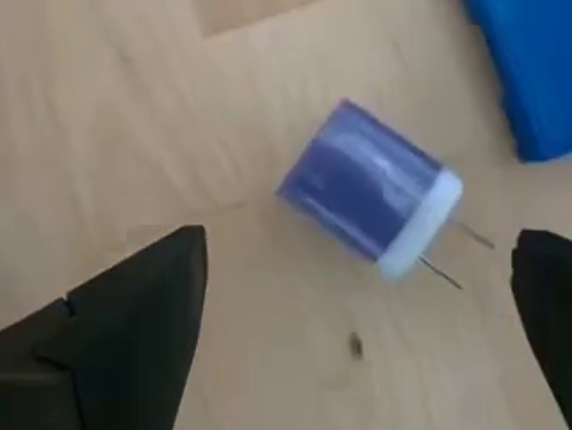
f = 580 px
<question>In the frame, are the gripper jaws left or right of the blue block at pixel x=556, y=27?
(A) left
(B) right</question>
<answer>A</answer>
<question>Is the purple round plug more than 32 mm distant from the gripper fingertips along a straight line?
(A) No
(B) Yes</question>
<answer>A</answer>
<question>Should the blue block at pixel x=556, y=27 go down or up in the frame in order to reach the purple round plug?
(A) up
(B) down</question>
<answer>B</answer>
